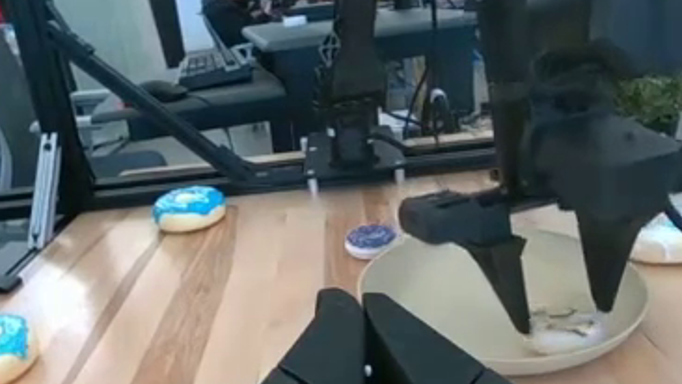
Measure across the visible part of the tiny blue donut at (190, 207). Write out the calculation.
True size ≈ 8.0 cm
Edge pixels: (153, 209), (224, 209)
Size in the image = 224 − 153 = 71 px
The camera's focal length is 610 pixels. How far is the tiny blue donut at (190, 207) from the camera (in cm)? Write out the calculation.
Distance from the camera = focal length × true size ÷ size in the image = 610 × 8.0 ÷ 71 = 68.7 cm
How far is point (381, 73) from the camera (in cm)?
70.2
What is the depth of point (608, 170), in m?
0.291
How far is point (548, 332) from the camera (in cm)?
37.8
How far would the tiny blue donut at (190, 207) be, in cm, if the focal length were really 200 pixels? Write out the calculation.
Distance from the camera = focal length × true size ÷ size in the image = 200 × 8.0 ÷ 71 = 22.5 cm
